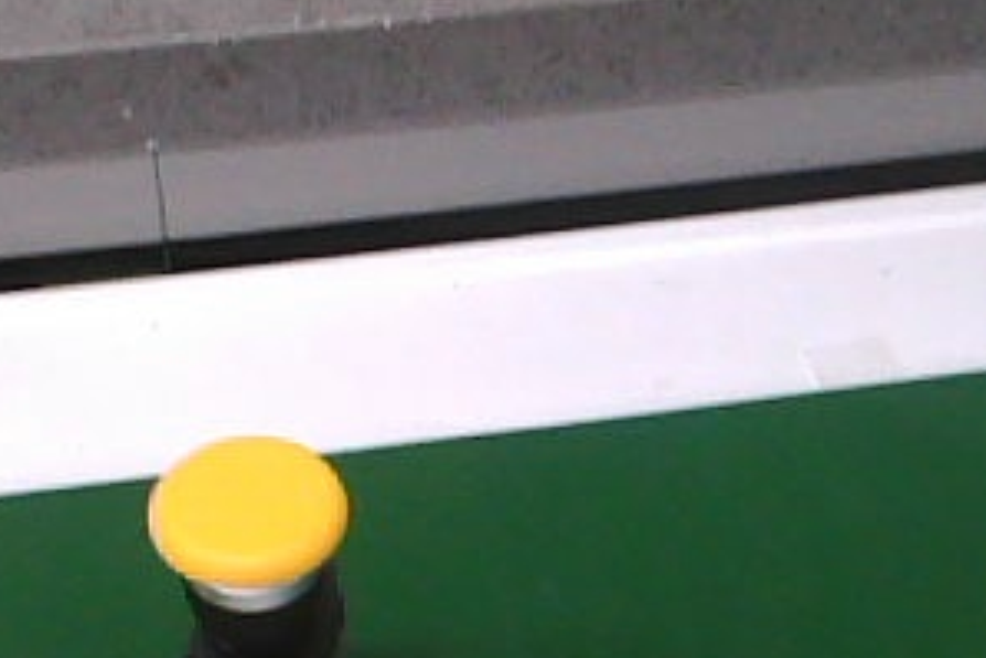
### I'd like to know the width of the yellow button at column 249, row 514. Roughly is fine.
My estimate is 4 centimetres.

